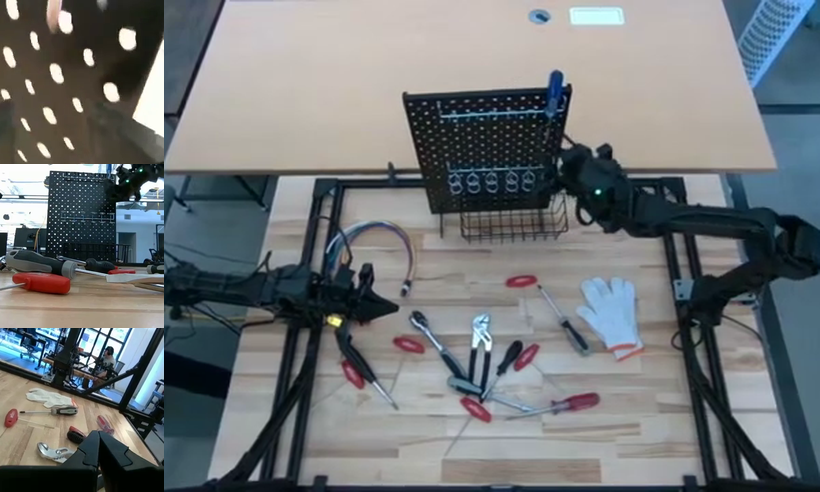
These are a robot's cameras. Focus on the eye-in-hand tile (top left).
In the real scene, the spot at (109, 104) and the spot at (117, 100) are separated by 0.4 centimeters, point to point.
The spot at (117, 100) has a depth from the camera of 11.4 centimeters.
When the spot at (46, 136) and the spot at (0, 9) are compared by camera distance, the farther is the spot at (46, 136).
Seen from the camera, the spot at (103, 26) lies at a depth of 10.1 centimeters.
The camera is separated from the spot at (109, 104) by 11.3 centimeters.
